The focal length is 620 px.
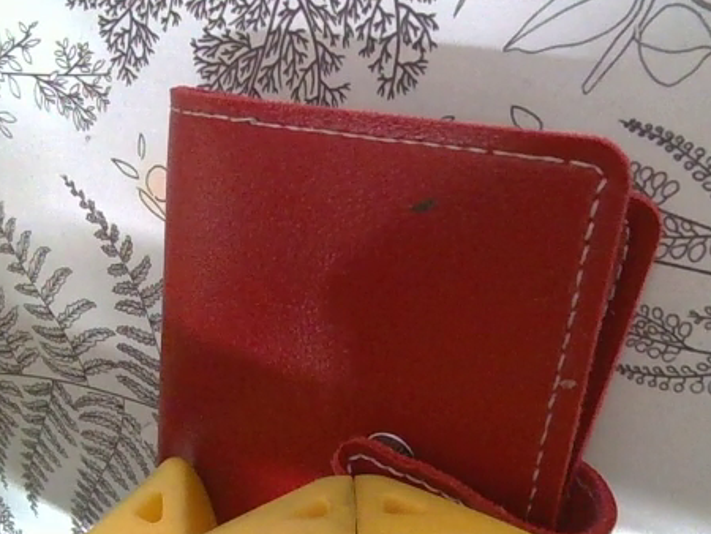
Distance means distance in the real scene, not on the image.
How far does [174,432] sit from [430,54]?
0.082 meters

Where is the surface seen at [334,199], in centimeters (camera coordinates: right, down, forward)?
(-0.3, -1.0, 8.8)

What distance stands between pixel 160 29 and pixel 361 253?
6.3 cm

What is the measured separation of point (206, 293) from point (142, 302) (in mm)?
35

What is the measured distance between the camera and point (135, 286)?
133 mm

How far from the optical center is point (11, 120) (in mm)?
139

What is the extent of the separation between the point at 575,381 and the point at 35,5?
12.8 centimetres

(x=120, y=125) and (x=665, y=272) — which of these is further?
(x=120, y=125)

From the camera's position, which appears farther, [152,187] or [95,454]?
[95,454]

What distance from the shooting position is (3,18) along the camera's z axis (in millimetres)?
133

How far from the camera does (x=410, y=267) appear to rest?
85mm

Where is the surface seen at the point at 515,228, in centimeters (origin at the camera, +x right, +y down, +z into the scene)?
(2.0, -0.5, 7.7)

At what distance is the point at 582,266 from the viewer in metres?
0.075

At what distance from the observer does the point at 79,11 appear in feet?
0.403

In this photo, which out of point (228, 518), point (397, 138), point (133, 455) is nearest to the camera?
point (397, 138)

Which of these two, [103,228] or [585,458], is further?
[103,228]

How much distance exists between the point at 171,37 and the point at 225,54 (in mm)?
13

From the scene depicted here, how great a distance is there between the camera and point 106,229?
0.133 meters

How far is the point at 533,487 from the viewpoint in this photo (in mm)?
84

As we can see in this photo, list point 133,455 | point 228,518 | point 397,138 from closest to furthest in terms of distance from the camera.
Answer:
1. point 397,138
2. point 228,518
3. point 133,455

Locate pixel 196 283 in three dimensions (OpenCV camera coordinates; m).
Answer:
(-0.027, 0.003, 0.105)

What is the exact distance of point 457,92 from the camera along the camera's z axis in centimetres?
9.3

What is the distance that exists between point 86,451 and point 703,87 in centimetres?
15.1
